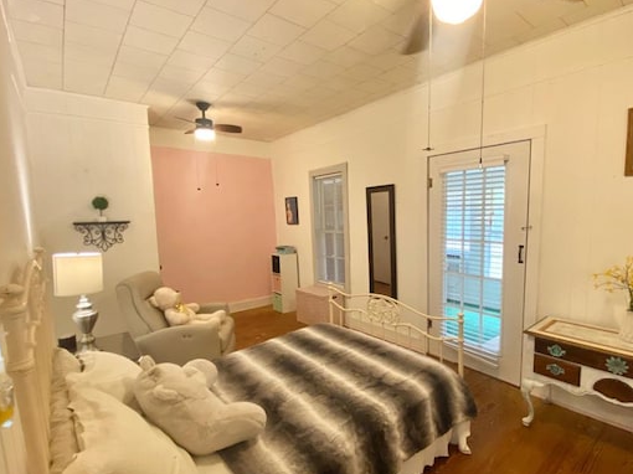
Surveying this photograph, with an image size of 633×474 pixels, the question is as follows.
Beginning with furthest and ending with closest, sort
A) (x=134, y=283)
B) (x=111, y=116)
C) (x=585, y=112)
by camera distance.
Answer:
(x=111, y=116)
(x=134, y=283)
(x=585, y=112)

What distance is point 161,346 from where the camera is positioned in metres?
2.67

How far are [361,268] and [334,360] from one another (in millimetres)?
2041

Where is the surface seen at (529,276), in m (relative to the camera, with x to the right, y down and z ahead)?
(1.62, 0.30, 2.42)

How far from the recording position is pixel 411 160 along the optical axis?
329 centimetres

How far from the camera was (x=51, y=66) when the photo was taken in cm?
281

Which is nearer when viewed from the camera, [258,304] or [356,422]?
[356,422]

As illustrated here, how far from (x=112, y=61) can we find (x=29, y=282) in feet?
7.31

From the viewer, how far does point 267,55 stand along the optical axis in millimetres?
2595

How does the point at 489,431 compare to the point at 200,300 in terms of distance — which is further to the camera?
the point at 200,300

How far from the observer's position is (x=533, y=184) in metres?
2.38

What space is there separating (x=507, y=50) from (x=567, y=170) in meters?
1.03

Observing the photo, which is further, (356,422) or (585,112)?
(585,112)

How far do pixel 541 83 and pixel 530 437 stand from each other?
7.90 feet

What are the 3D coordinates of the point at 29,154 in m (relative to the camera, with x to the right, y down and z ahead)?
(-2.36, -0.67, 3.08)

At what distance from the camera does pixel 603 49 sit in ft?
6.71

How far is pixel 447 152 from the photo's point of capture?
2.94m

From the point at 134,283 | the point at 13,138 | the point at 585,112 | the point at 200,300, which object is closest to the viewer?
the point at 13,138

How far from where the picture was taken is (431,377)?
70.4 inches

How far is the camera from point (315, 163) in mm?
4555

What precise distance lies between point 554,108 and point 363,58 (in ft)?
4.70

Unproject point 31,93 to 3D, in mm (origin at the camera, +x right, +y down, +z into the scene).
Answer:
(-2435, -1227, 3228)

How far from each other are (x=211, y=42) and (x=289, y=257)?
3.10 meters
